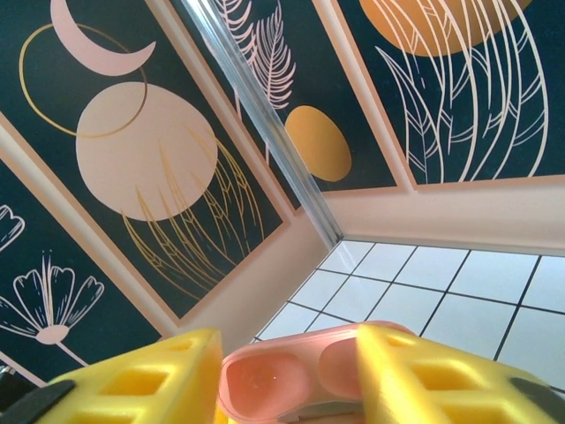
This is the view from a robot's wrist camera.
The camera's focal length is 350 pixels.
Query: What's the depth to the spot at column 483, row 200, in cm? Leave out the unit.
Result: 54.8
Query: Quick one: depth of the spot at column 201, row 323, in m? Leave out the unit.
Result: 0.694
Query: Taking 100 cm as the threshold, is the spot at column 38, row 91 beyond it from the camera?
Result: no
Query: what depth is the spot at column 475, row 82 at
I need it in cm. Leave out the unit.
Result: 45.0
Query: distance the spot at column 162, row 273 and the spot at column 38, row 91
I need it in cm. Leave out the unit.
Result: 36.1
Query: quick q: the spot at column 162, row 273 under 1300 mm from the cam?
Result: yes
